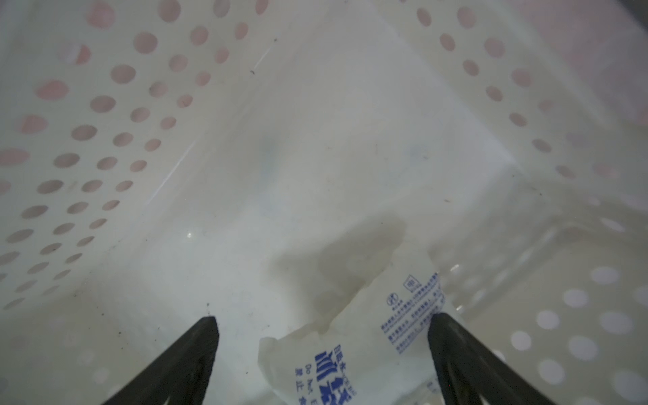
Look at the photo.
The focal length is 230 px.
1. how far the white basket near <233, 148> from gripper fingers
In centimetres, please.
10.7
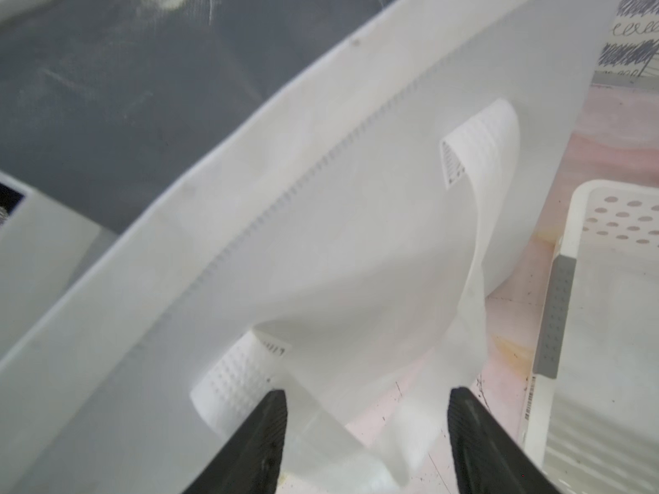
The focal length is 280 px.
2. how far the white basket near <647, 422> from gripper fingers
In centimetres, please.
26.8
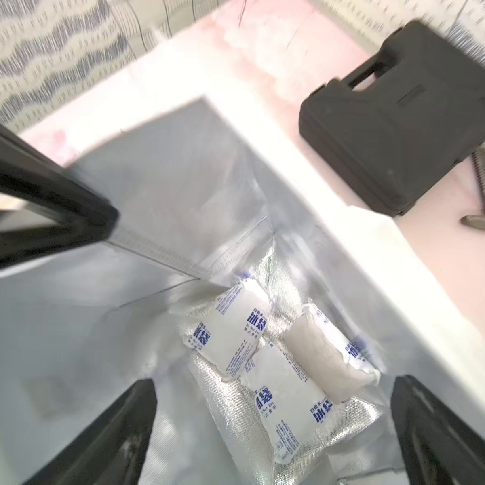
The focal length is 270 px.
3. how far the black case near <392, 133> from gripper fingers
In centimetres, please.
33.5
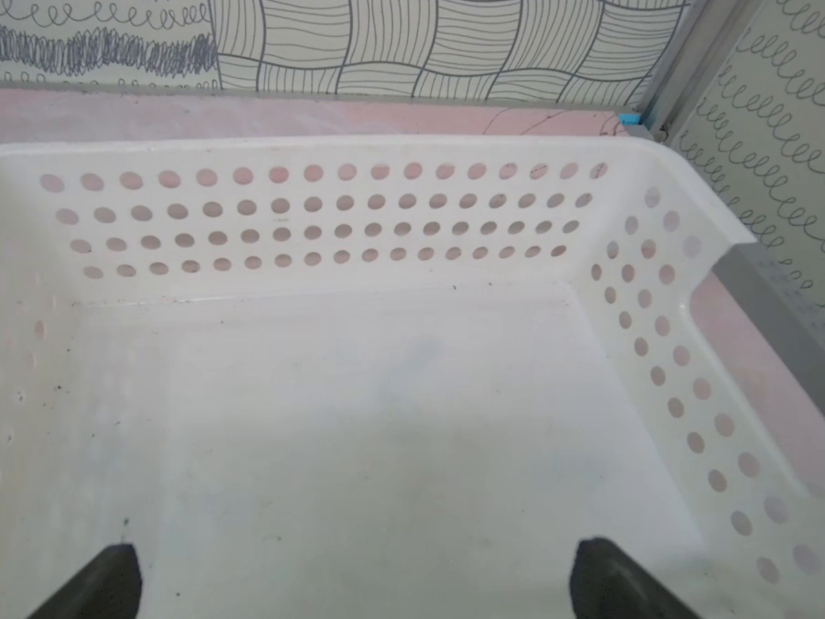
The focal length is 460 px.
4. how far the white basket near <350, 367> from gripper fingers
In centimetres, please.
13.1
